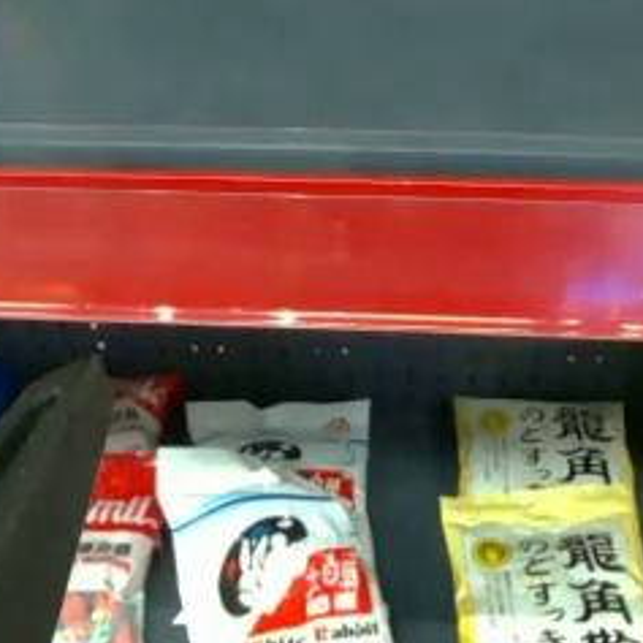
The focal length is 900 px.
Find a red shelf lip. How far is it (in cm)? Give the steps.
Location: (394, 242)
Edge pixels: (391, 328), (395, 181)
Size in the image = sqrt((395 - 391)**2 + (328 - 181)**2) = 147 px
Actual size ~ 3.4 cm
Distance from the camera = focal length * actual size / size in the image = 900 * 3.4 / 147 = 20.8 cm
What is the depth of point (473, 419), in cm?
57.2
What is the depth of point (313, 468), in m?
0.536
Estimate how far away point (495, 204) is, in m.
0.205
